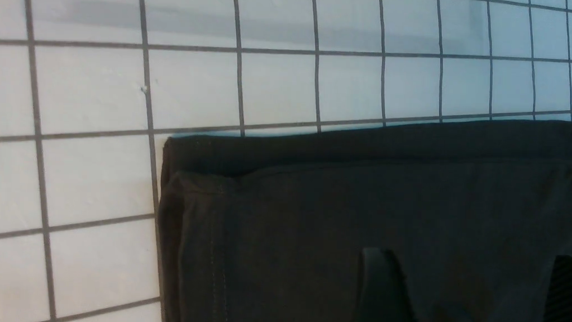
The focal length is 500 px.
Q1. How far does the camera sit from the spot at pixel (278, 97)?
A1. 26.8 centimetres.

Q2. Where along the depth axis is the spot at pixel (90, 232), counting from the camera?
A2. 22.3 centimetres.

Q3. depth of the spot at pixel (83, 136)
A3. 22.2 centimetres.

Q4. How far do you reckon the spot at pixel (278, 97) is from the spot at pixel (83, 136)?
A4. 9.9 centimetres.

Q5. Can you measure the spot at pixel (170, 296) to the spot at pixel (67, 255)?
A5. 5.0 centimetres.

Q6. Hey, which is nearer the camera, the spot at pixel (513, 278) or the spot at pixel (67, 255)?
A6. The spot at pixel (67, 255).

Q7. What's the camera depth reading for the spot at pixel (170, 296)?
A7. 23.8 centimetres.

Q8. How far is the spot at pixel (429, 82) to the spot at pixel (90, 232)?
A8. 21.9 centimetres.

